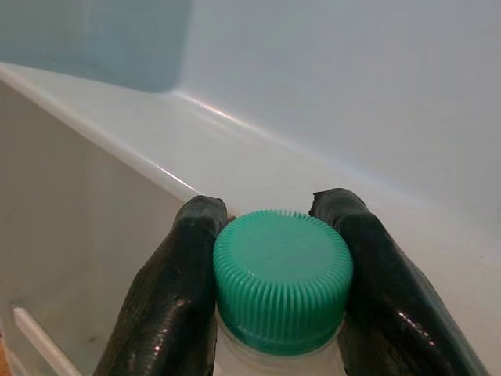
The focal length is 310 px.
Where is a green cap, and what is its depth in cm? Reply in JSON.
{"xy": [284, 266], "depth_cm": 6.4}
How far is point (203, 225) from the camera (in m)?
0.074
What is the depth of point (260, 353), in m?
0.066
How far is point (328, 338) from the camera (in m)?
0.066
